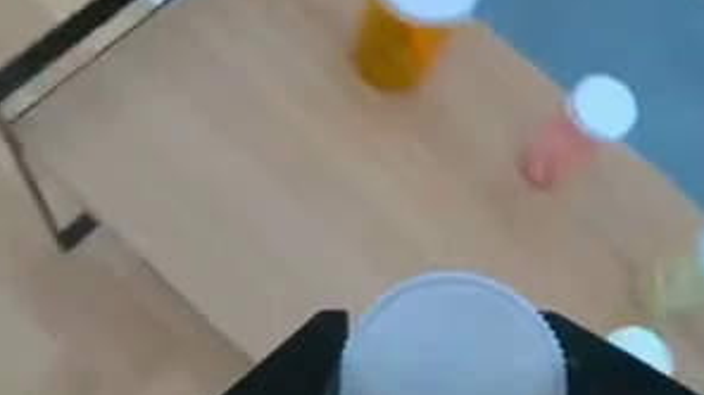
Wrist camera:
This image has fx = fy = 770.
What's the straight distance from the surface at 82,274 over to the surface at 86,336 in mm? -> Roughly 37 mm.
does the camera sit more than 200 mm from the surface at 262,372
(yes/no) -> No.
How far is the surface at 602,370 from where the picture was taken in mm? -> Roughly 85 mm.
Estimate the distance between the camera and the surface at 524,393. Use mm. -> Roughly 86 mm.
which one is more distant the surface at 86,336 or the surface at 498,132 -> The surface at 86,336.
